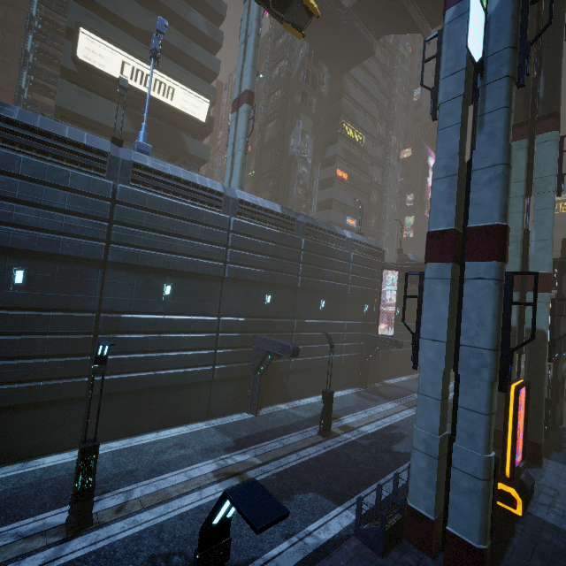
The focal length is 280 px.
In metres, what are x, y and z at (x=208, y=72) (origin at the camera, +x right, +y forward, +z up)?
(-7.53, 28.52, 21.16)

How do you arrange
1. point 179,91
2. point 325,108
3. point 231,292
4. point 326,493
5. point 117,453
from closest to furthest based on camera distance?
point 326,493, point 117,453, point 231,292, point 179,91, point 325,108

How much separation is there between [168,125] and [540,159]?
94.4 feet

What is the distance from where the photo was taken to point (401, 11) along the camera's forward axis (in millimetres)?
27328

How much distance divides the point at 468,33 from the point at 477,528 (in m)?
13.7

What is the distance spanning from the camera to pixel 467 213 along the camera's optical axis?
926cm

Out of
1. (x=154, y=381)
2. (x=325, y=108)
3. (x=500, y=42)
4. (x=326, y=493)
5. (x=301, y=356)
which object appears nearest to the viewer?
(x=500, y=42)

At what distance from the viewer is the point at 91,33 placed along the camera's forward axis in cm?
2139

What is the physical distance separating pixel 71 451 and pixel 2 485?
242 cm

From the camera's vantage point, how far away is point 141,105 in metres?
25.1

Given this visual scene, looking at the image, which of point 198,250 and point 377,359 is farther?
point 377,359

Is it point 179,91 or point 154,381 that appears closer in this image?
point 154,381

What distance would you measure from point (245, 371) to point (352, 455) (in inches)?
296

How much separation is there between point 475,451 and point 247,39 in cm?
2851

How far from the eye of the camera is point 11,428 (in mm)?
11023

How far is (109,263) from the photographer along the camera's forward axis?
42.7 feet

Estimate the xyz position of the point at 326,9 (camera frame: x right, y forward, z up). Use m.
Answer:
(4.65, 30.06, 29.08)

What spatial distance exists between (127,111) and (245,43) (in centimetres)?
1094

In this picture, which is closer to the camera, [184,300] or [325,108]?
[184,300]

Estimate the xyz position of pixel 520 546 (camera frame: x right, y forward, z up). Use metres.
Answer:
(7.92, 9.44, -8.80)

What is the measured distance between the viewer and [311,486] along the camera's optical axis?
450 inches

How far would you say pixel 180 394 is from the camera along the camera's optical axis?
15.3 meters

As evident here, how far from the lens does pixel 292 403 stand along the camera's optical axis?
20188 millimetres
